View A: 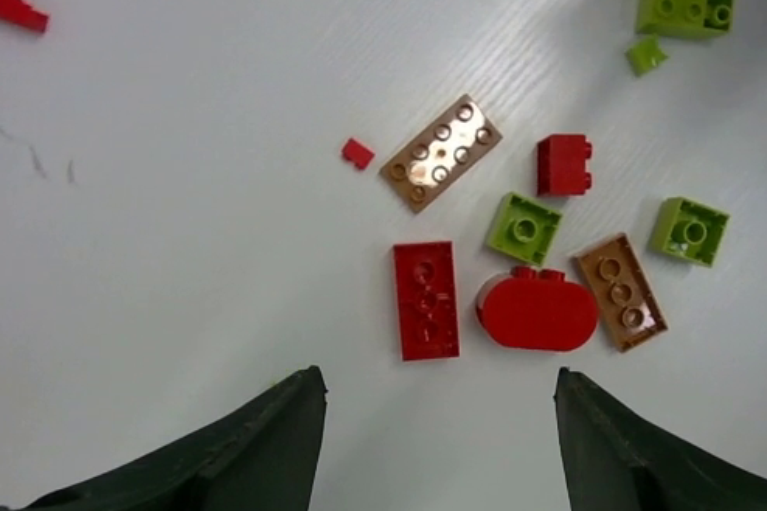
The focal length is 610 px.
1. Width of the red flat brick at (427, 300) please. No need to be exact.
3 centimeters.
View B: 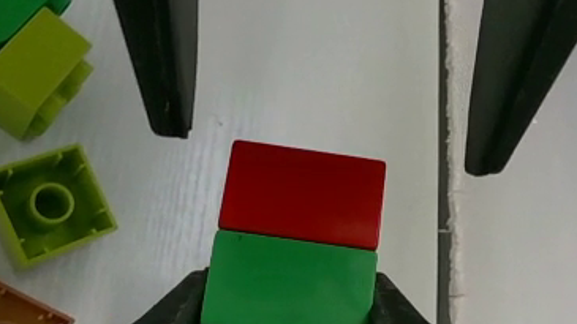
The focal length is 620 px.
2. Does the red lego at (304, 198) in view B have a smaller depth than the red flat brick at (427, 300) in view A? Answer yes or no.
Yes.
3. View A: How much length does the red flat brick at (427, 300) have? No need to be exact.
6 centimeters.
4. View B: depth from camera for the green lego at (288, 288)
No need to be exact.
12 centimeters.
